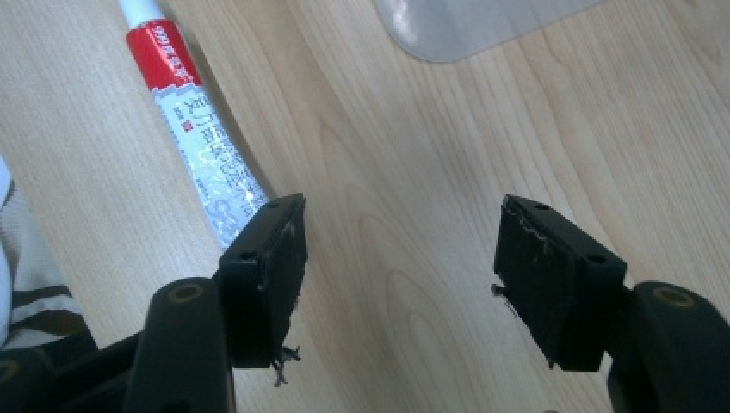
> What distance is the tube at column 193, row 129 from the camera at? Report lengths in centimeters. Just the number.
15.0
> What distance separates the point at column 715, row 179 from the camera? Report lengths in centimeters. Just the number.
20.9
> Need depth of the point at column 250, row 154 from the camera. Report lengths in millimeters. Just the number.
170
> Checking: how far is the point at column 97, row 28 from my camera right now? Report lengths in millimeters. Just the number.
162
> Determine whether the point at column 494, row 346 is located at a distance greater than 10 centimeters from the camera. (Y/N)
Y
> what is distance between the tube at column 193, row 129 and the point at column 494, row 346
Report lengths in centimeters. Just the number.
17.0
